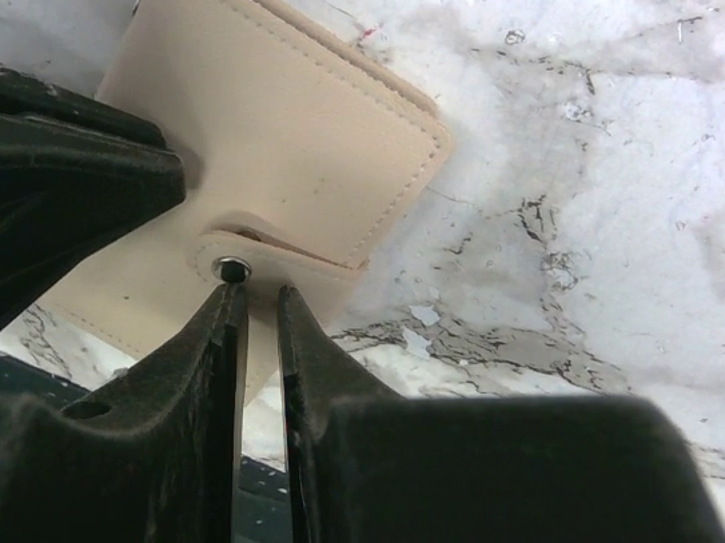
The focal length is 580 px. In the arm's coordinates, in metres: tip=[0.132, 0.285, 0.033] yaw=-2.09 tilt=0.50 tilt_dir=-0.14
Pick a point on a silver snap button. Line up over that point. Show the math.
Silver snap button: at (230, 266)
Going straight down, the gripper lands at: (263, 293)
Gap right in the picture ≈ -0.008 m
Gap up in the picture ≈ 0.008 m
Picture right, in the arm's axes = (cos(yaw), sin(yaw)) = (cos(-2.09), sin(-2.09)) = (-0.496, -0.868)
Picture up, in the arm's axes = (-sin(yaw), cos(yaw)) = (0.868, -0.496)
Move = gap right * picture right + gap up * picture up = -0.008 * (-0.496, -0.868) + 0.008 * (0.868, -0.496) = (0.011, 0.003) m
New position = tip + move = (0.132, 0.285) + (0.011, 0.003) = (0.143, 0.288) m
Distance to move = sqrt(0.011^2 + 0.003^2) = 0.011 m
Lined up to begin with (within 0.02 m)? 0.011 < 0.02, so yes
